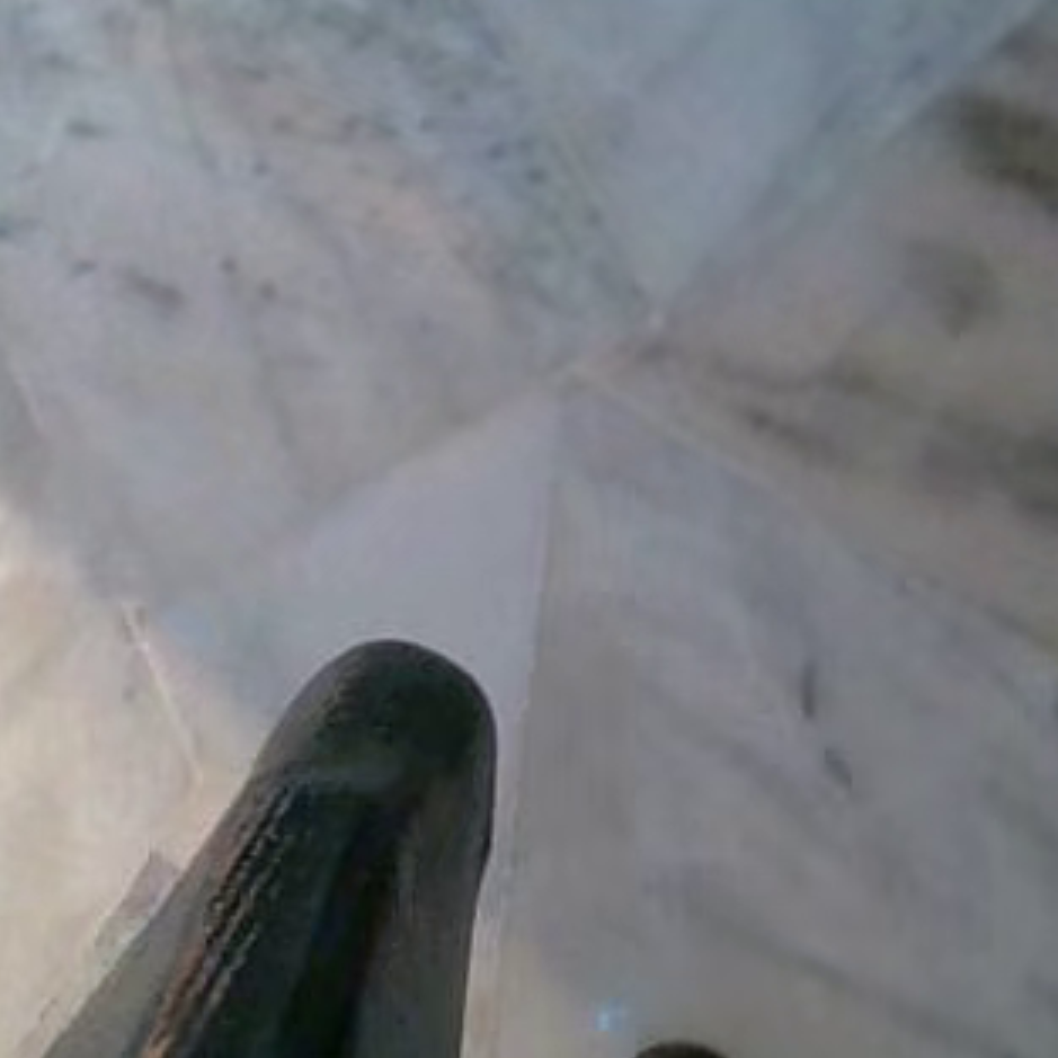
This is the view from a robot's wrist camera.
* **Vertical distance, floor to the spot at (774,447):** 0.0 centimeters
